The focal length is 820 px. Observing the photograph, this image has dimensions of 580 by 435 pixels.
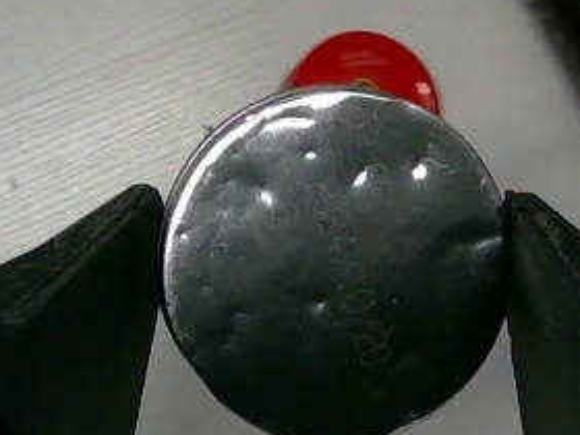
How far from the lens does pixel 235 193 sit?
0.14 meters

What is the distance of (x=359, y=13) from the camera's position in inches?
18.72

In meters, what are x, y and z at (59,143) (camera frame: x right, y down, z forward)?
(-0.119, -0.039, 0.431)

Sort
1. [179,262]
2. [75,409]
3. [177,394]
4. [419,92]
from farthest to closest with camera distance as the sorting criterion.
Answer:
1. [177,394]
2. [419,92]
3. [179,262]
4. [75,409]

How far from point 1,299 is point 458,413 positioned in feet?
1.31

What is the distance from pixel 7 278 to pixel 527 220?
0.07m

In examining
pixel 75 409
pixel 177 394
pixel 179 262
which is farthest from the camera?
pixel 177 394

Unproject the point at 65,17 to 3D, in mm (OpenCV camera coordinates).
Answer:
(-120, -108, 438)

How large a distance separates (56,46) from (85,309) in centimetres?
35.4

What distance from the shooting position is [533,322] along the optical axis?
0.12 meters

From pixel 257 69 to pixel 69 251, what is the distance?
35.6 cm

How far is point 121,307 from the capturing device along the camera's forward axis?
124mm

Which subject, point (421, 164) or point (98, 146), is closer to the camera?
point (421, 164)

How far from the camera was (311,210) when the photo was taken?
13.6cm

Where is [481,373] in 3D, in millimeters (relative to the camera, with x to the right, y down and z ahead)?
(110, 88, 467)

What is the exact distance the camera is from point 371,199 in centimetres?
13.6

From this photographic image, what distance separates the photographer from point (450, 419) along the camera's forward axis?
46.1 centimetres

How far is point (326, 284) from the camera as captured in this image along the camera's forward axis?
137 mm

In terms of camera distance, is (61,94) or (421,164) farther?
(61,94)

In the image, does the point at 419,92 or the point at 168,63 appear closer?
the point at 419,92

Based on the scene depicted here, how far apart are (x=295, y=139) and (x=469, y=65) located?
378mm

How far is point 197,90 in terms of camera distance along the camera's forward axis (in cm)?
45.0

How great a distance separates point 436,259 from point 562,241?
0.03 metres
